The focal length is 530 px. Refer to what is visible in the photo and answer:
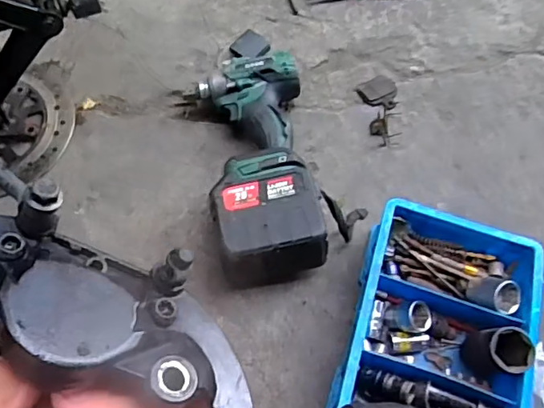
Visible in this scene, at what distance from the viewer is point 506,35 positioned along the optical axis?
787 millimetres

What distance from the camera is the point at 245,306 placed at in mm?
580

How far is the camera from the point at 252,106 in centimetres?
64.1

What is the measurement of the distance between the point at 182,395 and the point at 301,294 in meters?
0.41

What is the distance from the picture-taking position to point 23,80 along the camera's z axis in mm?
665

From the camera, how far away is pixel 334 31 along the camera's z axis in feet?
2.48

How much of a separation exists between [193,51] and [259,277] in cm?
33.6

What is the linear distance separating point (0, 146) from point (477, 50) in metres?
0.65

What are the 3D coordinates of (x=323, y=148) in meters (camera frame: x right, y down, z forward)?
(0.064, -0.070, 0.669)

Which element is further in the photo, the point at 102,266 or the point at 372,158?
the point at 372,158

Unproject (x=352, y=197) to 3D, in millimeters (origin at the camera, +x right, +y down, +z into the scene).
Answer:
(96, -8, 644)

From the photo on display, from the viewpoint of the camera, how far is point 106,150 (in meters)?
0.65

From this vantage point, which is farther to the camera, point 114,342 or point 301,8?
point 301,8

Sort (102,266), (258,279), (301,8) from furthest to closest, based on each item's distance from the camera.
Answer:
(301,8), (258,279), (102,266)

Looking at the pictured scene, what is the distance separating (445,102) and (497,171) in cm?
11.5

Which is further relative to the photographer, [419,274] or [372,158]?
[372,158]

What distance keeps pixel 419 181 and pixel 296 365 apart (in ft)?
0.91

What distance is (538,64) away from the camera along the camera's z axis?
0.75m

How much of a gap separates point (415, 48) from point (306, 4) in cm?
16.8

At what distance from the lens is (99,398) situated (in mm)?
192

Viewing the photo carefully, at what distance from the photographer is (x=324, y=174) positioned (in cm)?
65.2

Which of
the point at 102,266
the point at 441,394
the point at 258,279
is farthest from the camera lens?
the point at 258,279

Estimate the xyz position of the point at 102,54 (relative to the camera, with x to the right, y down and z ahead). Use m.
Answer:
(-0.232, -0.204, 0.717)
